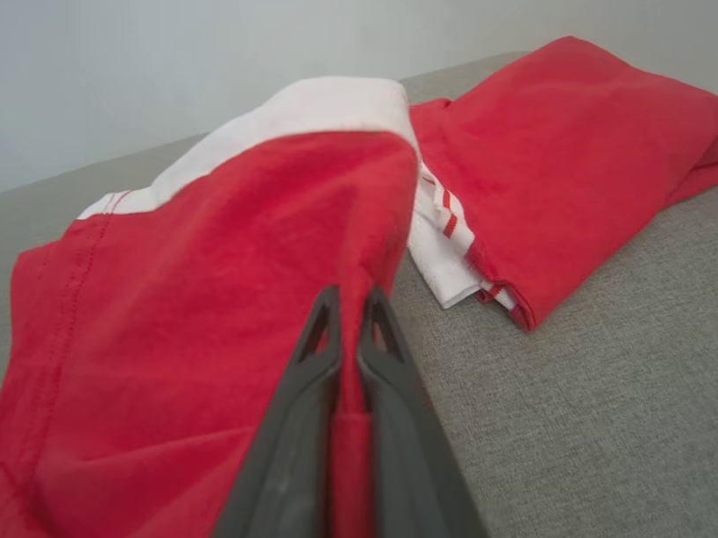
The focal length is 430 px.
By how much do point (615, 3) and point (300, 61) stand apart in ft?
1.491

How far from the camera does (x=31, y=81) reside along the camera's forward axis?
51.7 cm

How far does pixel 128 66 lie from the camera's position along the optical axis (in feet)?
1.733

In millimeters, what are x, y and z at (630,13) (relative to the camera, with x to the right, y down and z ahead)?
(394, -371, 592)

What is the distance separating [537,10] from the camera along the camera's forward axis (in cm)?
56.9

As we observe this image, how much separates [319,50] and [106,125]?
304mm

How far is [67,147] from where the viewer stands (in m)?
0.579

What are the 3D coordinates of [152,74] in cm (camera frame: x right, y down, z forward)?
(-26.5, -25.0, 54.0)

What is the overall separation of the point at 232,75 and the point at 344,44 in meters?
0.154

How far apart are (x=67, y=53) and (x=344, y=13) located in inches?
13.49

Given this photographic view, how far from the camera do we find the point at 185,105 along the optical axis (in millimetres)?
573

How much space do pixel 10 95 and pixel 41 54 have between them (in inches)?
2.85

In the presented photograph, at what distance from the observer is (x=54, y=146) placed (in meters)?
0.574

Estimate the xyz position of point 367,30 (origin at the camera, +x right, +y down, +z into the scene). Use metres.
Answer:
(0.011, -0.314, 0.552)

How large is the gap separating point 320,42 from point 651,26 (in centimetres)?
49.7

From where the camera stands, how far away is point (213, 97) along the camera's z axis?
573 mm

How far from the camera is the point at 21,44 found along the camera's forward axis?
0.489 meters

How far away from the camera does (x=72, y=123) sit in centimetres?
55.9
